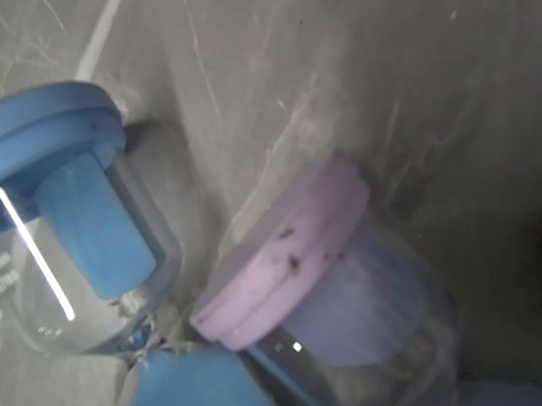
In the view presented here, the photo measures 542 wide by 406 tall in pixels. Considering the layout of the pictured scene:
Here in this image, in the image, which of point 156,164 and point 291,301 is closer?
point 291,301

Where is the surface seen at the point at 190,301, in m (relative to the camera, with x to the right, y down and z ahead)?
(-0.022, 0.025, 0.100)

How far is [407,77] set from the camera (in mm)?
104

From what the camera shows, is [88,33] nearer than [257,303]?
No

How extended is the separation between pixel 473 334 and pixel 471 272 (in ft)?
0.050

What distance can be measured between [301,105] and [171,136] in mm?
34

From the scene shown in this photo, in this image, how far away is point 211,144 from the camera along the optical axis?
0.327 feet

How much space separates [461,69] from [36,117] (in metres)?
0.096

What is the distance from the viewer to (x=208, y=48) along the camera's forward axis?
99mm

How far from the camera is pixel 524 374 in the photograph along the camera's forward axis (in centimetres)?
10.9

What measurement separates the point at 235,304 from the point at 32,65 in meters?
0.082

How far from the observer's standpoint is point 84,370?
0.322ft

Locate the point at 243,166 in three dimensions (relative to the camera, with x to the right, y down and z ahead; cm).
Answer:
(-0.8, -0.9, 10.1)

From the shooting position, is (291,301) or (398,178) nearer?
(291,301)

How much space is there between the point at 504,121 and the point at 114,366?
115 mm

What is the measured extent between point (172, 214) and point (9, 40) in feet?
0.200

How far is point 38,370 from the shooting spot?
97 mm

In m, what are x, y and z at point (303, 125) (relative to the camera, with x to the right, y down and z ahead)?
(0.007, -0.018, 0.102)

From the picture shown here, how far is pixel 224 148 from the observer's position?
0.328 ft

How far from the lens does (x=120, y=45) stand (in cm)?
9.7

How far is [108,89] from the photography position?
97 millimetres
